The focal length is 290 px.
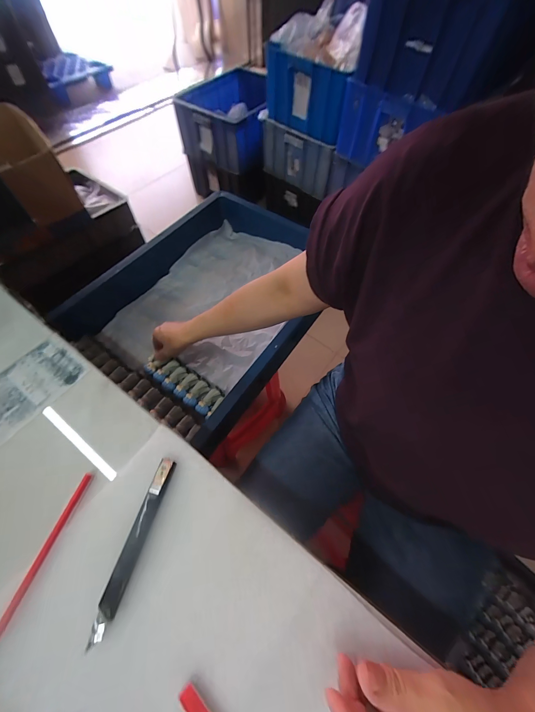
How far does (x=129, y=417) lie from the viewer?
306mm

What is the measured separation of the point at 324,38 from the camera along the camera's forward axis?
1.377 m

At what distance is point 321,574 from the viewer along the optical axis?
242 millimetres

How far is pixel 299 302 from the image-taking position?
39.8 centimetres

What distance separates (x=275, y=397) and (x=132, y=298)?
1.994 feet

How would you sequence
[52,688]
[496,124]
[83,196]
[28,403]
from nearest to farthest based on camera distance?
[496,124] < [52,688] < [28,403] < [83,196]

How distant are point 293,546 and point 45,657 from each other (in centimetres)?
20.0

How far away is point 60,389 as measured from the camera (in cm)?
32.8

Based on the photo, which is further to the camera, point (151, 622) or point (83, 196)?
point (83, 196)

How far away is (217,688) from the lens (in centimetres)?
20.8

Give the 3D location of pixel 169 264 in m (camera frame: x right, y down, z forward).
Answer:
(-0.259, -0.240, 0.753)

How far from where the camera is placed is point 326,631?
8.84 inches

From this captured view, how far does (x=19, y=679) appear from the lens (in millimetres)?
205

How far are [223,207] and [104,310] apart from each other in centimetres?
42.0

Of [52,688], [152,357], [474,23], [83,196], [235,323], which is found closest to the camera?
[52,688]

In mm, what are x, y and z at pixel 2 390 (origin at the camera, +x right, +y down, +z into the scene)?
(-301, 39, 325)

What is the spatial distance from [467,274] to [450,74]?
0.999m

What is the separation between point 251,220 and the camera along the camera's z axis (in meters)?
0.784

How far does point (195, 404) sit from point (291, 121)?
1.531 metres

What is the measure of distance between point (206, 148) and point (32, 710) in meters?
2.018

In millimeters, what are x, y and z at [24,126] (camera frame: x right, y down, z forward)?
(-861, -815, 1015)

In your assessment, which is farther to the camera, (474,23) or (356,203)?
(474,23)

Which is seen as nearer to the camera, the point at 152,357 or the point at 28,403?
the point at 28,403
